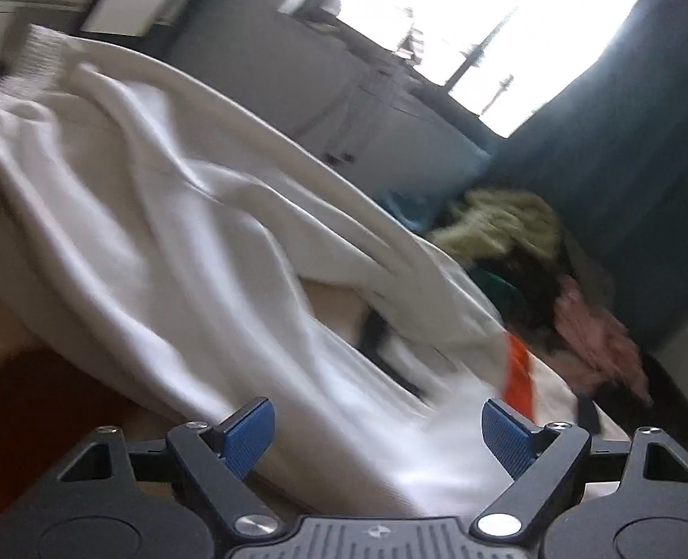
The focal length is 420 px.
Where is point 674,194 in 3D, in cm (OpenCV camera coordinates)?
(153.4, -43.0, 147.6)

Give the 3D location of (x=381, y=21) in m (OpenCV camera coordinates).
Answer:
(0.148, -1.183, 1.643)

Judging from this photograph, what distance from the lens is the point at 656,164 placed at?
56.91 inches

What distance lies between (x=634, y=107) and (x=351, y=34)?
127.9cm

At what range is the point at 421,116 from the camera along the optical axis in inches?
64.98

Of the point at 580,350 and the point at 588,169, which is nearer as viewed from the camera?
the point at 580,350

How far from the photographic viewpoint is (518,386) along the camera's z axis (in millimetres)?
581

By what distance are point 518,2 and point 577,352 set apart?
1.544 metres

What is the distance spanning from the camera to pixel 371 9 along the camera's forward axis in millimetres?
1623

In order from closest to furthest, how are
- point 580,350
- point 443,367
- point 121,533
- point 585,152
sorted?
point 121,533 < point 443,367 < point 580,350 < point 585,152

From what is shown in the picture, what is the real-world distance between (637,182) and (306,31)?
160.7 centimetres

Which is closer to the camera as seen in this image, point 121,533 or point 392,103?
point 121,533

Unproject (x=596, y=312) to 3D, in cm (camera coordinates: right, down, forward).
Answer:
(97.1, 11.7, 140.0)

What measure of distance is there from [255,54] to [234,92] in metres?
0.191

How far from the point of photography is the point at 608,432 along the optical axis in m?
0.648

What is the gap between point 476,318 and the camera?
1.719 ft

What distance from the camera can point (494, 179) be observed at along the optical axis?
1.590 meters

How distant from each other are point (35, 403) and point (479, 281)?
1312mm

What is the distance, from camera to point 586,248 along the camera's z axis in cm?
166.9

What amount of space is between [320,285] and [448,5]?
1.735 m

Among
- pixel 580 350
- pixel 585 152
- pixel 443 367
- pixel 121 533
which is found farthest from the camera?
pixel 585 152

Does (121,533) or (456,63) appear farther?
(456,63)

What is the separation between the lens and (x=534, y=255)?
1.399 meters
